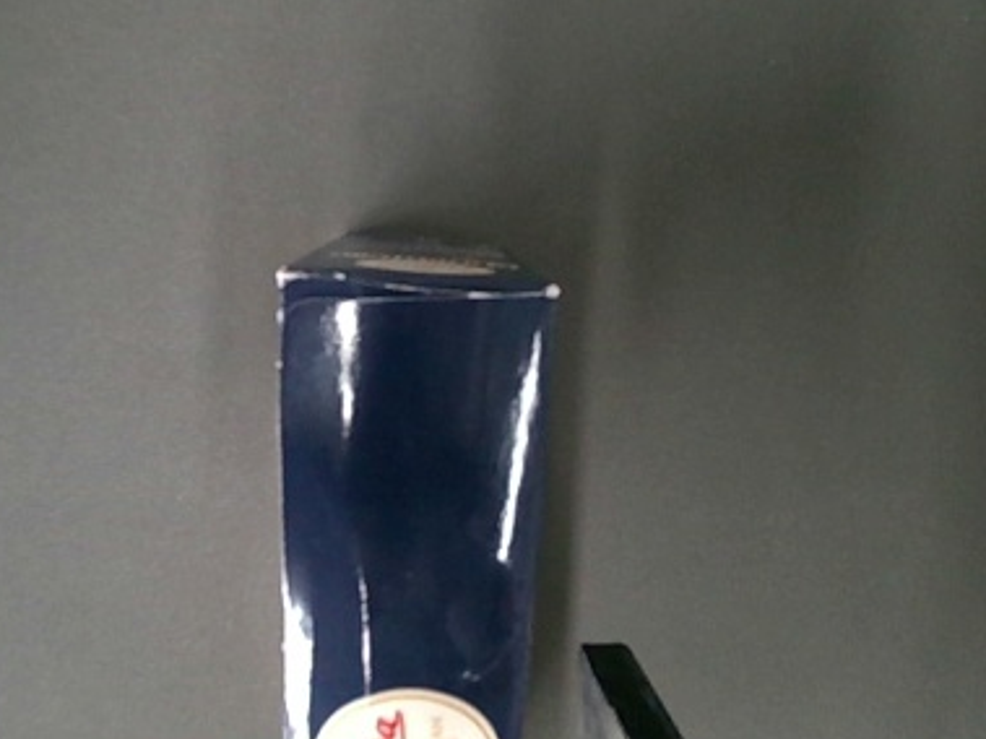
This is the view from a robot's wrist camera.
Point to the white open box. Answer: No white open box in this image
